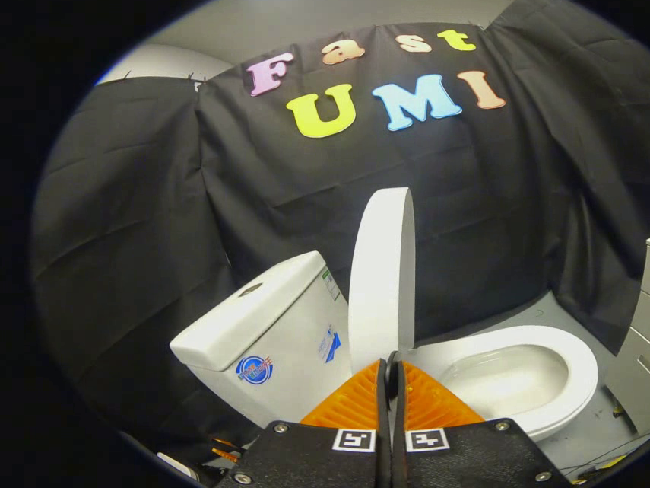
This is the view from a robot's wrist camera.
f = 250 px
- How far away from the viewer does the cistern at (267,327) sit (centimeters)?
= 28.5
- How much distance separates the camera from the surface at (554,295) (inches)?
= 33.9
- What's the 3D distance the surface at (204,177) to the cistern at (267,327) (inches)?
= 42.5
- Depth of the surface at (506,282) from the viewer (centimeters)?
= 97.3
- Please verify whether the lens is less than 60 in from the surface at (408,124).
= yes
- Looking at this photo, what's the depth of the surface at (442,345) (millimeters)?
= 444
